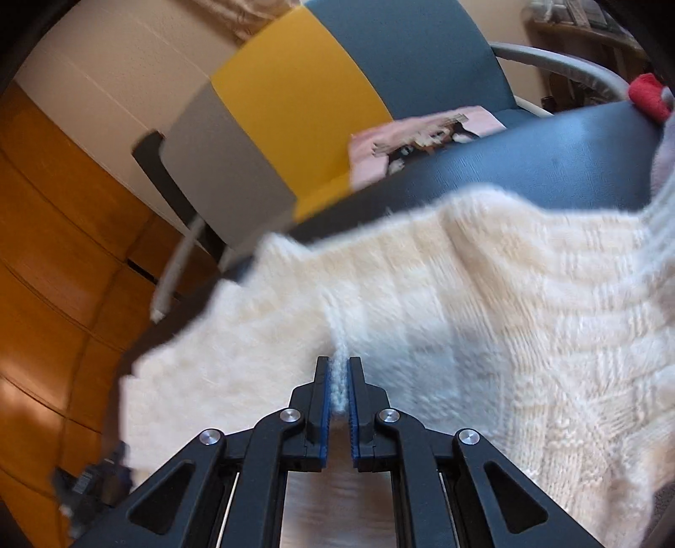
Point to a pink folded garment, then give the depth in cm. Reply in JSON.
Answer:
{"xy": [422, 139], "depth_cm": 47.2}

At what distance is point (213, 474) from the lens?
0.173 ft

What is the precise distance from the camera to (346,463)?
0.334ft

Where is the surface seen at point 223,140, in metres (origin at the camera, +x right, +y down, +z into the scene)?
(-0.345, -0.479, 0.649)

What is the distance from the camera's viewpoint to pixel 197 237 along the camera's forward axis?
840 mm

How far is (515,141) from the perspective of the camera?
0.490 ft

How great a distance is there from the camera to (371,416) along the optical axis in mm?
80

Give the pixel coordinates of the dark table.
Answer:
(548, 156)

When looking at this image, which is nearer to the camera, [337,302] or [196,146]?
[337,302]

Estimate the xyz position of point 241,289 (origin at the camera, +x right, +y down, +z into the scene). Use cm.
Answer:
(-8.3, -0.5, 21.8)

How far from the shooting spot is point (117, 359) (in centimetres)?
80.4

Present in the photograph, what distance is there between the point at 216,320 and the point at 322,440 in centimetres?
18.6

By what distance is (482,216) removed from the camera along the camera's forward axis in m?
0.115

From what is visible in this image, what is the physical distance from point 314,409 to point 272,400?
0.241 feet

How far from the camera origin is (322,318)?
154 millimetres

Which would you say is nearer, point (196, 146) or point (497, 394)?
point (497, 394)

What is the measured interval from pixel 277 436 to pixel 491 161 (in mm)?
218

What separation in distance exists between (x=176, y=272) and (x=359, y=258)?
0.772 meters

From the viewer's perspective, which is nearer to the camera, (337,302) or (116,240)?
(337,302)
